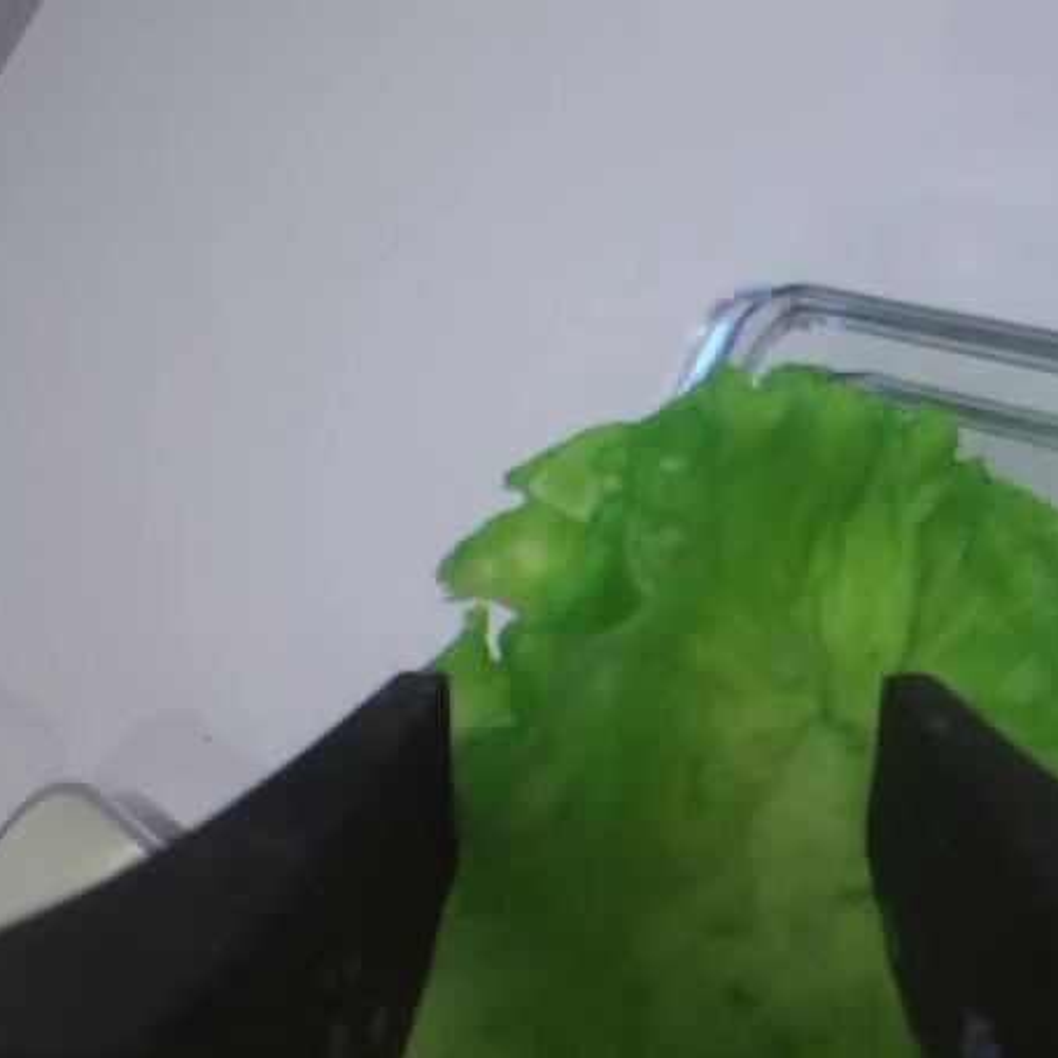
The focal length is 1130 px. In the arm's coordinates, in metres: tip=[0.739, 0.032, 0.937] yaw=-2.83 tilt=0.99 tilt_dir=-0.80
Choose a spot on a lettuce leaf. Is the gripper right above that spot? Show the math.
Lettuce leaf: at (714, 569)
Spot straight below the gripper: (778, 804)
Error right in the picture ≈ -0.001 m
Error up in the picture ≈ 0.028 m
Picture right, in the arm's axes = (cos(yaw), sin(yaw)) = (cos(-2.83), sin(-2.83)) = (-0.952, -0.307)
Picture up, in the arm's axes = (-sin(yaw), cos(yaw)) = (0.307, -0.952)
Move = error right * picture right + error up * picture up = -0.001 * (-0.952, -0.307) + 0.028 * (0.307, -0.952) = (0.010, -0.026) m
New position = tip + move = (0.739, 0.032) + (0.010, -0.026) = (0.749, 0.006) m
Distance to move = sqrt(0.010^2 + (-0.026)^2) = 0.028 m
Lined up (within 0.02 m)? 0.028 >= 0.02, so no
